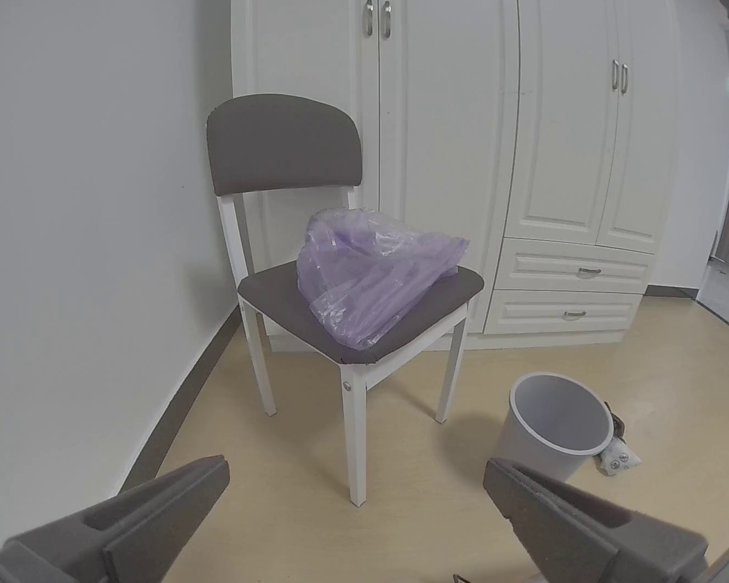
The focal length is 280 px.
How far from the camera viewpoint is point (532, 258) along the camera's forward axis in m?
0.88

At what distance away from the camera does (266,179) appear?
0.55 m

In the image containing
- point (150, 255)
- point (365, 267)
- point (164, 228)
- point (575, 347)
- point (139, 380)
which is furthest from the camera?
point (575, 347)

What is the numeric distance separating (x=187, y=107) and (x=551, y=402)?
137.6 cm

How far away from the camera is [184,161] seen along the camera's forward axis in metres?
0.79

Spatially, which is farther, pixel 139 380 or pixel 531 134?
pixel 531 134

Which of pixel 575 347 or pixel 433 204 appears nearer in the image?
pixel 433 204

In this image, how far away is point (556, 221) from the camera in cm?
83.6

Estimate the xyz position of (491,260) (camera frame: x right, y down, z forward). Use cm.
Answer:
(41.4, -10.8, 88.9)

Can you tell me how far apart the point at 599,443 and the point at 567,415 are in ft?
0.47

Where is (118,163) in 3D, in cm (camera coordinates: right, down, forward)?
(-56.5, -31.6, 50.3)

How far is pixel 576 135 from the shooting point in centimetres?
71.5

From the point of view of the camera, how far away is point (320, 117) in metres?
0.61

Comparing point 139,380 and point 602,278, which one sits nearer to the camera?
point 139,380

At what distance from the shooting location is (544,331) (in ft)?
3.32

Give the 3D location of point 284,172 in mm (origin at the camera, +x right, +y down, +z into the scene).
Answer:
(-166, -255, 569)

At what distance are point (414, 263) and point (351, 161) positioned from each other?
391 mm

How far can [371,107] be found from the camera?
696 mm

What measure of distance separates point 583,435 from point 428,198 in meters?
0.73

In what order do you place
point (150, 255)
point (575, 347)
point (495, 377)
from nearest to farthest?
point (150, 255) → point (495, 377) → point (575, 347)

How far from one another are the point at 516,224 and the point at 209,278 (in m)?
1.07

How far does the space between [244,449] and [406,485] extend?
423 mm

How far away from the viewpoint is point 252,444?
65.0 centimetres
